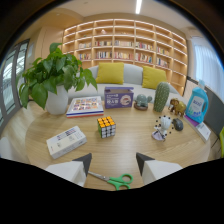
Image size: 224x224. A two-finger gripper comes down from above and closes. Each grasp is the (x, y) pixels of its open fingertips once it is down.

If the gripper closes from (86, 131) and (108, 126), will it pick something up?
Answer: No

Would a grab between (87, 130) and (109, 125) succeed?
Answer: No

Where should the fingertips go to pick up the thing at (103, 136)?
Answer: [[94, 130], [116, 124]]

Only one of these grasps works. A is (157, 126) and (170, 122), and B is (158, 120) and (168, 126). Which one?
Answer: A

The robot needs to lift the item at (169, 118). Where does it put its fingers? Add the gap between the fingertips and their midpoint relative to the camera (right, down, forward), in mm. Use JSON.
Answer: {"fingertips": [[154, 118], [172, 129]], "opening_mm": 80, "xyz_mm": [186, 40, 276]}

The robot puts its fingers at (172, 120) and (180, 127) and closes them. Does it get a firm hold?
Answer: No

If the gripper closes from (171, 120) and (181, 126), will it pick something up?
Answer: No

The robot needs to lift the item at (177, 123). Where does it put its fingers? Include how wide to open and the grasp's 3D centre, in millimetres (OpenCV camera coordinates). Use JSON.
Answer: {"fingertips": [[171, 121], [184, 127]], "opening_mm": 89, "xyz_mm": [347, 64, 360]}

